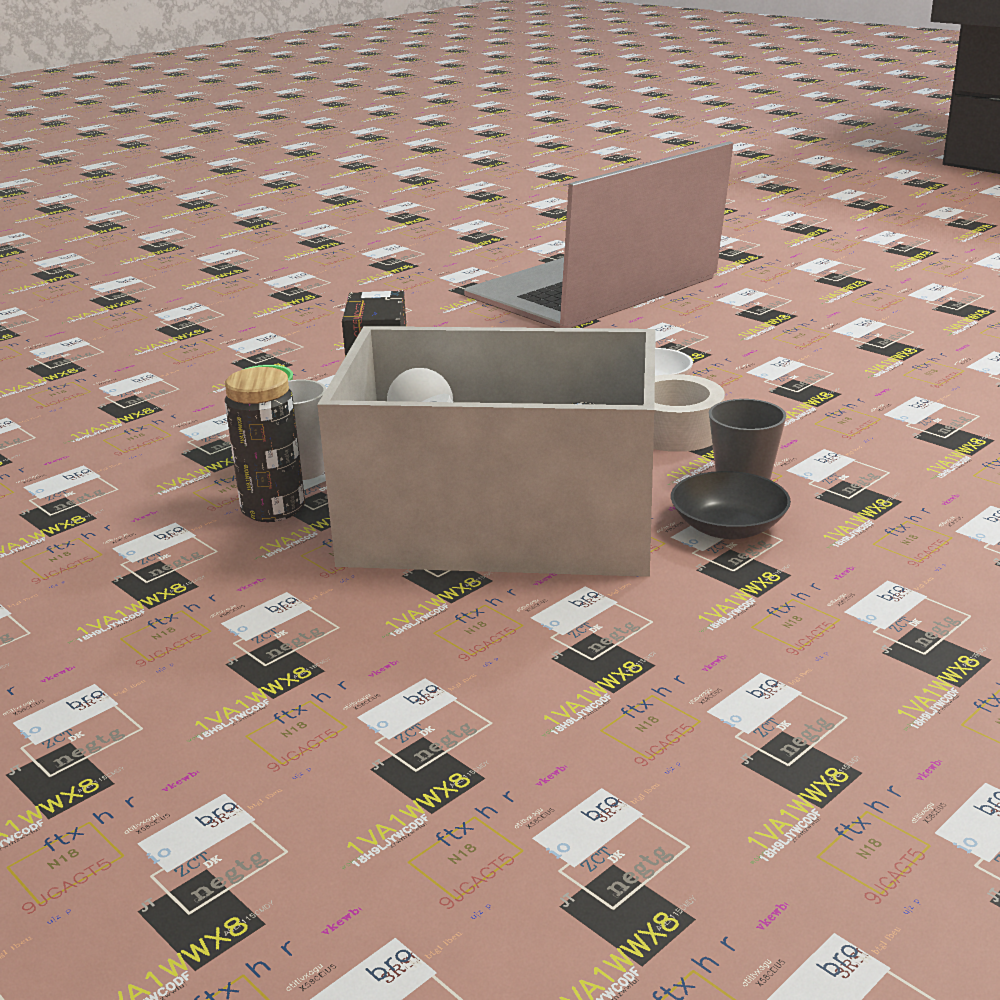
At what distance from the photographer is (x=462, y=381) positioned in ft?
4.305

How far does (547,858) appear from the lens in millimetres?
859

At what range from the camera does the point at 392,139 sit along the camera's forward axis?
9.460ft

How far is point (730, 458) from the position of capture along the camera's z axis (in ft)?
4.257

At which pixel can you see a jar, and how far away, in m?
(264, 444), 1.246 m

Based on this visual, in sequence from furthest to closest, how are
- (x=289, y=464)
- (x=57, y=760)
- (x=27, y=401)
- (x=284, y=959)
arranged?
(x=27, y=401) → (x=289, y=464) → (x=57, y=760) → (x=284, y=959)

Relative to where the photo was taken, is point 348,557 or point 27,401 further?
point 27,401

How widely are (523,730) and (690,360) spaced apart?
723mm

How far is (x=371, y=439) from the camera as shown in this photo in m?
1.141

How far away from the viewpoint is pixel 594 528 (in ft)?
3.801

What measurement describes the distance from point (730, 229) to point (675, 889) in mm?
1540

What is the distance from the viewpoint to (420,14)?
4.828 metres

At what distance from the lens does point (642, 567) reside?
1172 millimetres

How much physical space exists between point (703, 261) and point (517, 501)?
877 millimetres

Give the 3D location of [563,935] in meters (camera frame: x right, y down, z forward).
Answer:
(0.040, 0.276, 0.799)

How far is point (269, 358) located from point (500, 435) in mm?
667

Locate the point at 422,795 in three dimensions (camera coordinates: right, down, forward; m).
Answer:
(-0.057, 0.216, 0.920)

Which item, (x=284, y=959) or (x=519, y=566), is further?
(x=519, y=566)
